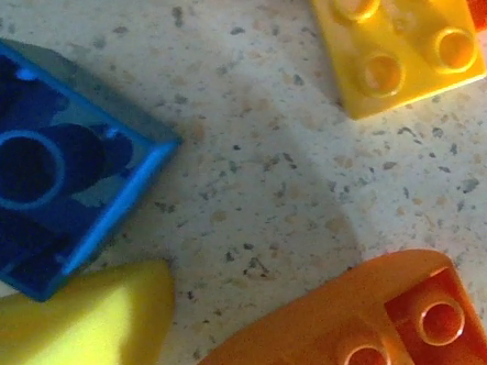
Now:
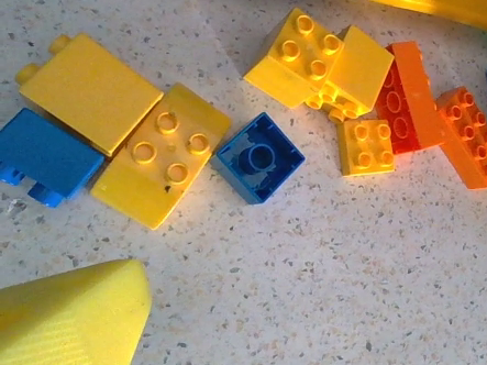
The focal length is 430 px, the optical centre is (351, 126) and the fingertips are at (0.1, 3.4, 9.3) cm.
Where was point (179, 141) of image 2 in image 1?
out of view
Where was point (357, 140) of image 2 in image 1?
[354, 20]
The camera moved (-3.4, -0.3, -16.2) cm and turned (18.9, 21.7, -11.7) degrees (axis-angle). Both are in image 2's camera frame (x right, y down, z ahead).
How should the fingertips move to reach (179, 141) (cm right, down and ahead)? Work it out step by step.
In image 1: out of view, so can't triangulate
Depth: about 18.8 cm
Right of the camera = (x - centre x) * depth / focal length = (179 - 351) * 18.8 / 430 = -7.5 cm
Down from the camera = (y - centre y) * depth / focal length = (141 - 126) * 18.8 / 430 = 0.7 cm
From the fingertips = (right, down, depth) - fingertips = (-7.5, 0.7, 18.8) - (0.1, 3.4, 9.3) = (-7.6, -2.7, 9.5) cm
Between the fingers? no
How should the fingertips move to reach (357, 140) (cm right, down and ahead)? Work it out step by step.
In image 1: (354, 20)
Lens distortion: small
With the camera's turn undone = (354, 20) rotated by (-18.9, -21.7, 11.7) degrees = (193, 148)
Parallax in x = 193 - 357 = -164 px
Pixels from centre = 193 - 351 = -158 px
Depth = (focal length * move right - pixels from centre * move ahead) / parallax = (430 * (-3.4) - (-158) * (-16.2)) / (-164) = (-1462 - 2559.6) / (-164) = -4021.6 / (-164) = 24.5 cm
Right of the camera = (x - centre x) * depth / focal length = (357 - 351) * 24.5 / 430 = 0.3 cm
Down from the camera = (y - centre y) * depth / focal length = (140 - 126) * 24.5 / 430 = 0.8 cm
From the fingertips = (right, down, depth) - fingertips = (0.3, 0.8, 24.5) - (0.1, 3.4, 9.3) = (0.2, -2.6, 15.2) cm
Between the fingers? no
